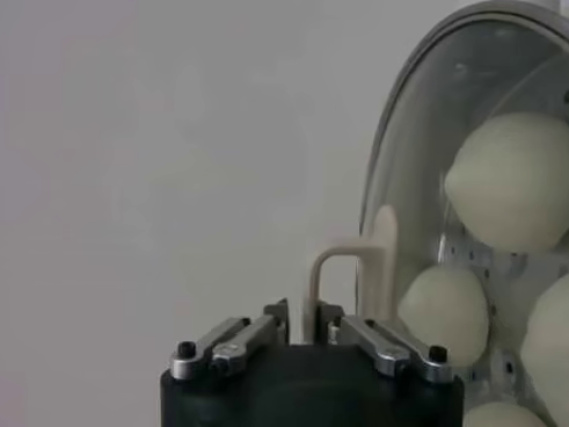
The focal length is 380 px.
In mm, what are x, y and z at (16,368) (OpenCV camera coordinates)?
(-303, 175, 427)

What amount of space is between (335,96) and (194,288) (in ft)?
0.901

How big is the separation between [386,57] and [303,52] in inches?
3.82

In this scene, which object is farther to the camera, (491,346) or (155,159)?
(155,159)

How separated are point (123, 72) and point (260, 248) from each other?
24.4cm

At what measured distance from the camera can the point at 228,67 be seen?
0.417 meters

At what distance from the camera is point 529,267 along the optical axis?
8.29 inches

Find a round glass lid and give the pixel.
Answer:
(424, 139)

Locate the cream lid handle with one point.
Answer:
[350,261]

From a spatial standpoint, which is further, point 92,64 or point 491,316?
point 92,64

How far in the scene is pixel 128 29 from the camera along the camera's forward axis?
401mm

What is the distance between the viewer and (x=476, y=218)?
7.30 inches

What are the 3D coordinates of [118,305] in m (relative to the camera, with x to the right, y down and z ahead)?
(-0.189, 0.105, 0.433)

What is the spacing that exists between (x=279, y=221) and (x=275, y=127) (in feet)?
0.357

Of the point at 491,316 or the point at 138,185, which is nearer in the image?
the point at 491,316

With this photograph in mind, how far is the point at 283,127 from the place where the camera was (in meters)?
0.434

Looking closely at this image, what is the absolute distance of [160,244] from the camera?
43.1cm

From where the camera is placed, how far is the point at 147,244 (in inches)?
16.91

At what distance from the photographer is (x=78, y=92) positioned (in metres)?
0.402
